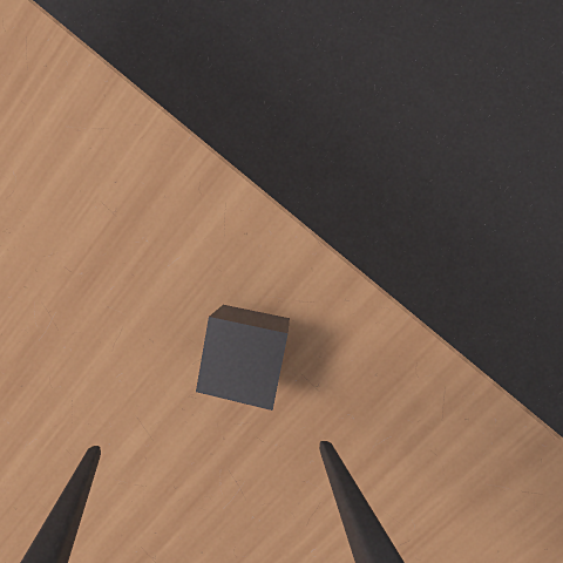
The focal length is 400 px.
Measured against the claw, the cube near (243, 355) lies right.
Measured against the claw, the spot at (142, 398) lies left.
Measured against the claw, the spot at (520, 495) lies right.
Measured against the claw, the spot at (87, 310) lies left.
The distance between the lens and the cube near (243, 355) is 19.9 cm.
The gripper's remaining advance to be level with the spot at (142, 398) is 11.7 cm.
